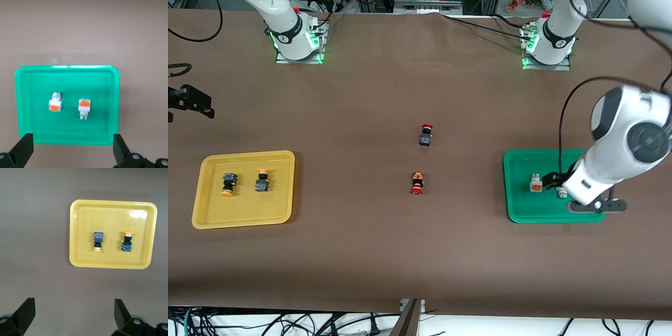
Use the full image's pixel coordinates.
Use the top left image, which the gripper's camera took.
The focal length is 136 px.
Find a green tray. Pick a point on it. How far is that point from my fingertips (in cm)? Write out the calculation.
Where the fingertips would meet: pixel (73, 136), depth ≈ 16.4 cm
Green tray: pixel (25, 104), depth ≈ 45.9 cm
Ahead = object depth - fingertip depth = 45.9 - 16.4 = 29.5 cm
Right of the fingertips ≈ -18.3 cm
Down from the fingertips ≈ 0.3 cm
Straight-line distance = √(ahead² + right² + down²) = √(29.5² + (-18.3)² + 0.3²) = 34.7 cm
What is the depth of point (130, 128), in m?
0.461
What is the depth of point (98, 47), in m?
0.432
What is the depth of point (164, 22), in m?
0.411
